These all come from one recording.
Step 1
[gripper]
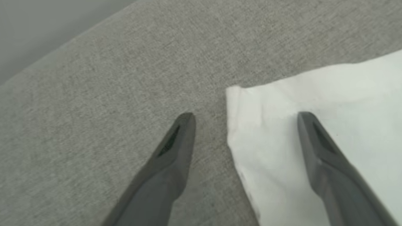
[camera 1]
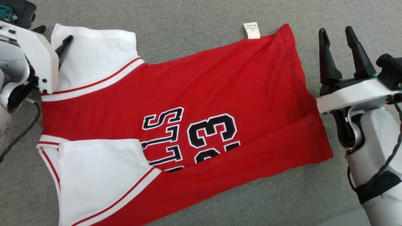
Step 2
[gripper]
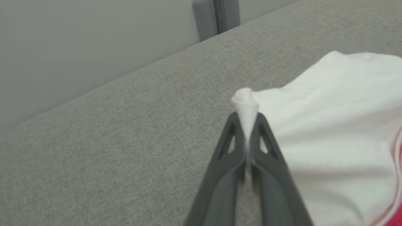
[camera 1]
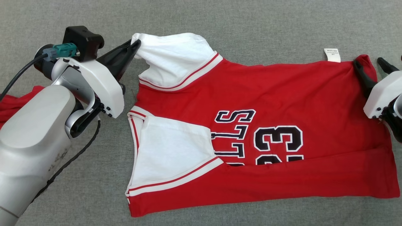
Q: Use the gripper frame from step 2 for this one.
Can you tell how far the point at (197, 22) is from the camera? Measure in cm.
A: 57.3
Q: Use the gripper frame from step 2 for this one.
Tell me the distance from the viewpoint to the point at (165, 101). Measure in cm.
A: 23.1
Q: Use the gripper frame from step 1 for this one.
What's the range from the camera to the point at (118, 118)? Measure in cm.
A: 12.8
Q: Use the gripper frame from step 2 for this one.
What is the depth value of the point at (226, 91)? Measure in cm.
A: 22.1
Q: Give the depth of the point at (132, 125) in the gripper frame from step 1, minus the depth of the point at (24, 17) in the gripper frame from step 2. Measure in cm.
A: -31.4
